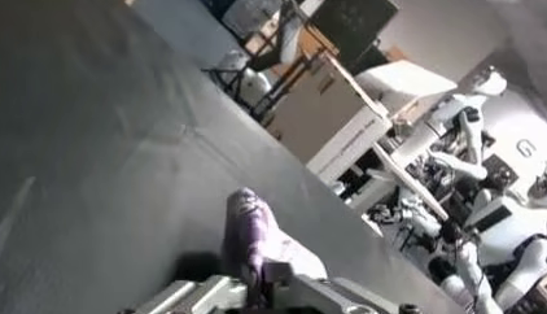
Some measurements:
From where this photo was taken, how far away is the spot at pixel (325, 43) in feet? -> 7.4 ft
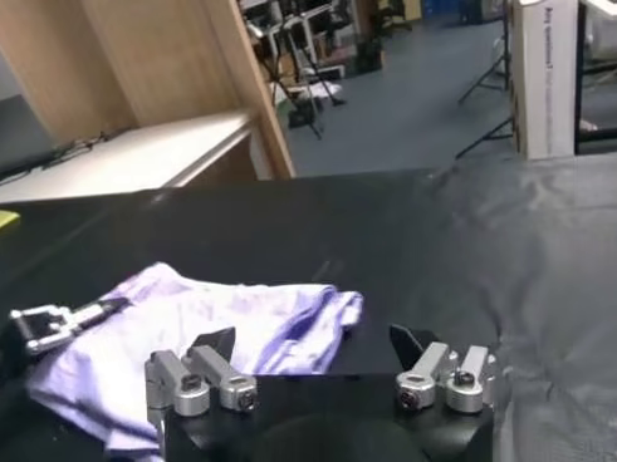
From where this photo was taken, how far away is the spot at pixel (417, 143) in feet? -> 9.3 ft
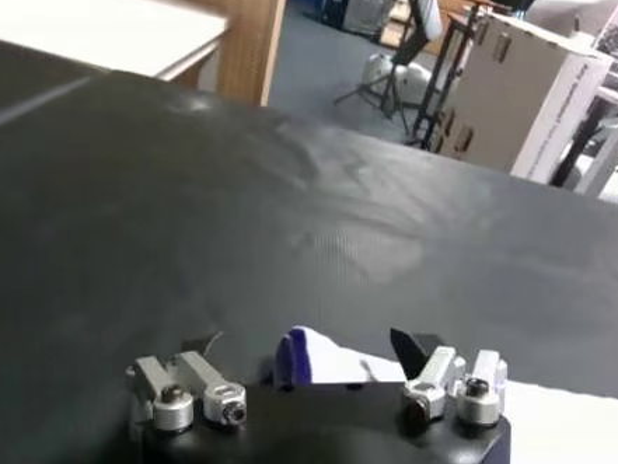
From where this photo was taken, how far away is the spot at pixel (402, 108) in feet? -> 11.5 ft
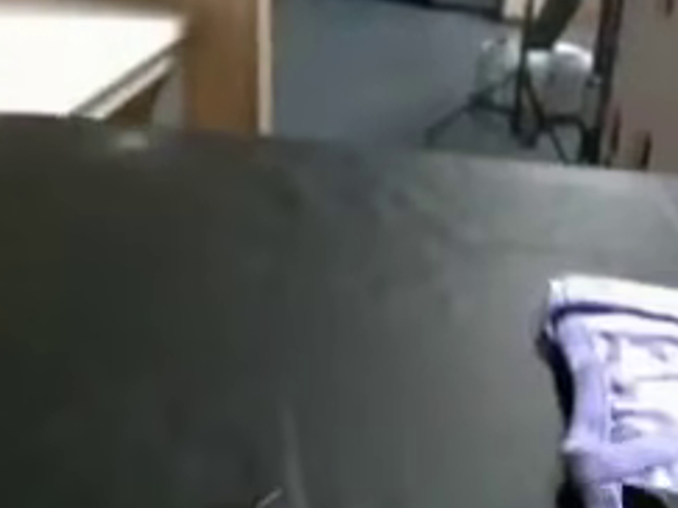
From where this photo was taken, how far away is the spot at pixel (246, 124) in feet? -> 4.1 ft
